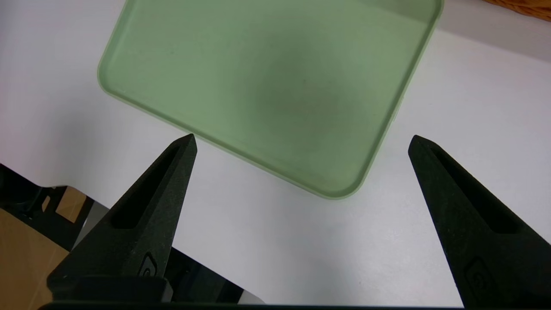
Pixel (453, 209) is 0.230 m above the table.
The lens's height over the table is 0.328 m.
